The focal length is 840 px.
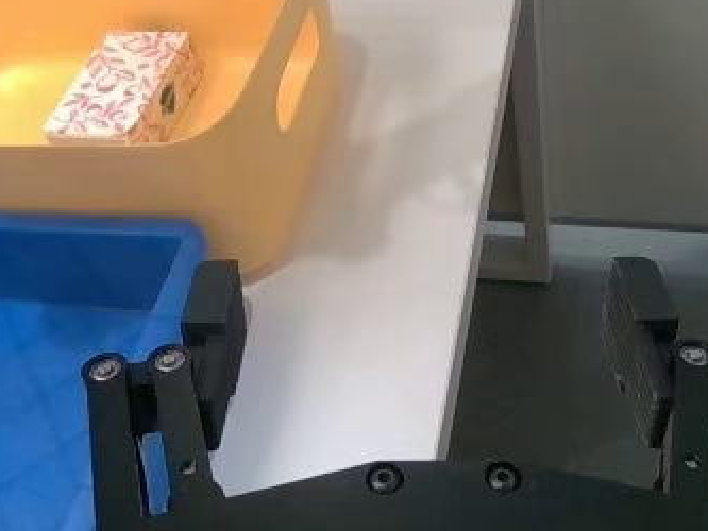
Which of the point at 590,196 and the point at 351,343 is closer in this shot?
the point at 351,343

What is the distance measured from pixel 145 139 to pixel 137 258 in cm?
8.1

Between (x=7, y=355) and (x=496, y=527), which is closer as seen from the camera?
(x=496, y=527)

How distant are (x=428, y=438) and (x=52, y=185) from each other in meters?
0.216

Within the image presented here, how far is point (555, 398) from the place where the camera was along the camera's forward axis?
116.8cm

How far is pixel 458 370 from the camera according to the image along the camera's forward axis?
43.3cm

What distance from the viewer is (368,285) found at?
0.453 meters

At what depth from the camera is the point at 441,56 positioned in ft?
1.830

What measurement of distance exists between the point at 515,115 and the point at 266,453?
711 mm

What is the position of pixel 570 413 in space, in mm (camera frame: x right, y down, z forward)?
(298, 201, 1151)

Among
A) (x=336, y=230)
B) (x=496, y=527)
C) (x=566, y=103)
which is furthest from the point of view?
(x=566, y=103)

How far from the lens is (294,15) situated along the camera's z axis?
0.411 meters

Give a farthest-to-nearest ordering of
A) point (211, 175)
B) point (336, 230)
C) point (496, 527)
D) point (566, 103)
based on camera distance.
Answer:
point (566, 103)
point (336, 230)
point (211, 175)
point (496, 527)

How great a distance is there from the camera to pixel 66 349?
1.508 feet

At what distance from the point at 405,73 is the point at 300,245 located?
154 mm

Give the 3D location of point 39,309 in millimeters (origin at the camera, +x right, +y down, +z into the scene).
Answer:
(-176, 24, 481)

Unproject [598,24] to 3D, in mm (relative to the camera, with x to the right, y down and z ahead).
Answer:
(272, -268, 899)

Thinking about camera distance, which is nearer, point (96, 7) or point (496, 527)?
point (496, 527)

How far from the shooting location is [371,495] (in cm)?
12.5

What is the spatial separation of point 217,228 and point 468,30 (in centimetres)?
25.4

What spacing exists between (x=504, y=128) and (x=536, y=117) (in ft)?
0.168

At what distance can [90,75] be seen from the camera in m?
0.487

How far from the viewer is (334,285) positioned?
1.496 ft
